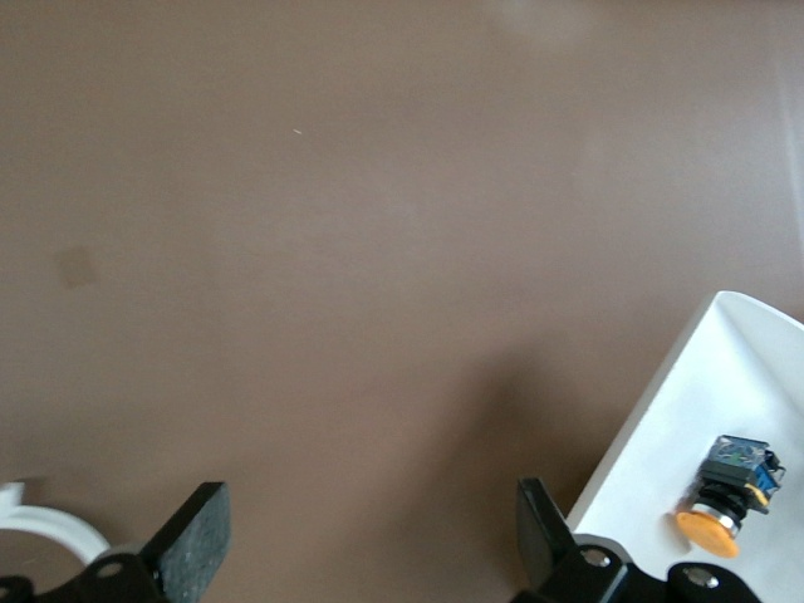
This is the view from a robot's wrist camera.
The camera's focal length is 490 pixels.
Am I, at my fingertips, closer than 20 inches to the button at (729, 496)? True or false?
true
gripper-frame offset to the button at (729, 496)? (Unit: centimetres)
right 22.8 centimetres; down 7.9 centimetres; forward 15.4 centimetres
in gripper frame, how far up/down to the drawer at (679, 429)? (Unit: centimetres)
down 4.0 centimetres
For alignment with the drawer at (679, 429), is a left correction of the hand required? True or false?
false
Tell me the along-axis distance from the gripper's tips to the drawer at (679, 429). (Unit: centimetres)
~17.8 centimetres
